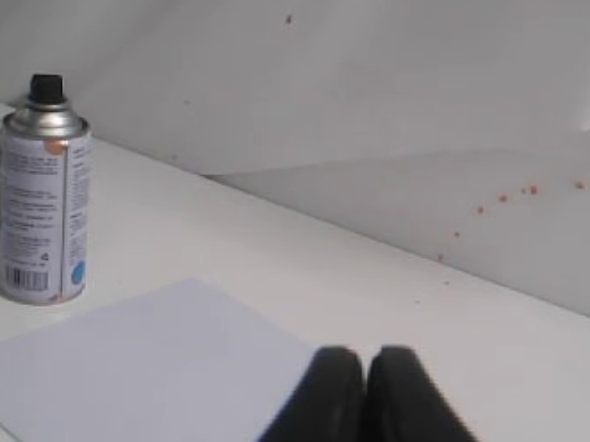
Quick question, how long is the spray can?
A: 23.4 centimetres B: 33.6 centimetres C: 16.3 centimetres
C
